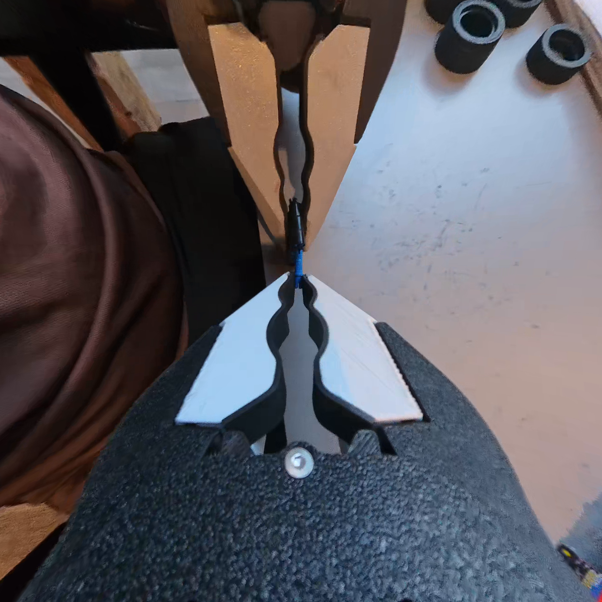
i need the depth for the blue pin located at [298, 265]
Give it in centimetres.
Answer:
14.8 centimetres.
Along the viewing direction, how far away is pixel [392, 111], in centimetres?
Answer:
20.6 centimetres.
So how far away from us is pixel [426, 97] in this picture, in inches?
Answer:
8.2 inches.
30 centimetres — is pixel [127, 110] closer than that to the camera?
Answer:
No.
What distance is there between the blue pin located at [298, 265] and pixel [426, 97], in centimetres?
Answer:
19.1 centimetres.
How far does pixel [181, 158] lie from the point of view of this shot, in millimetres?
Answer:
291 millimetres.
